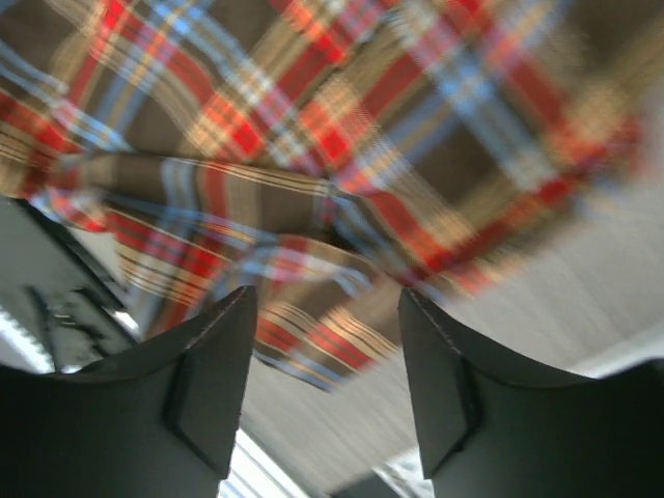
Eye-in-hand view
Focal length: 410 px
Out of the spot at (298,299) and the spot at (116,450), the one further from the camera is the spot at (298,299).
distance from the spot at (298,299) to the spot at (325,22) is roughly 7.2 in
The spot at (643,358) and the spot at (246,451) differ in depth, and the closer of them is the spot at (643,358).
